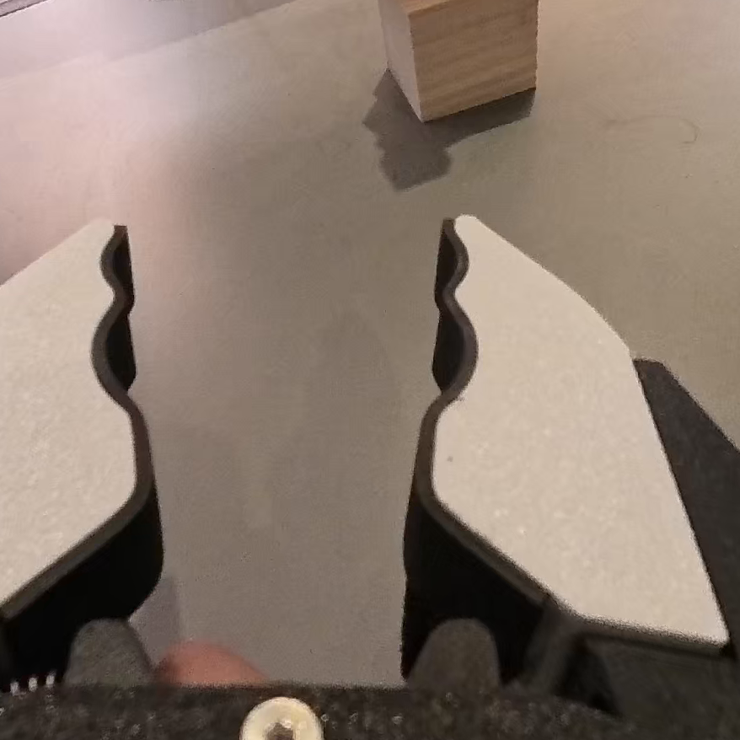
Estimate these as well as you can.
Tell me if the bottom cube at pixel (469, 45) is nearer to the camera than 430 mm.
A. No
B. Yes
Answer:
B. Yes
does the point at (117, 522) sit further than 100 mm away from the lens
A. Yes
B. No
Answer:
B. No
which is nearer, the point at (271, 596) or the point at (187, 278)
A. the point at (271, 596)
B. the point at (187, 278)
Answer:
A. the point at (271, 596)
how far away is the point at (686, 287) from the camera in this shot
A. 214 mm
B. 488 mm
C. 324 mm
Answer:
A. 214 mm
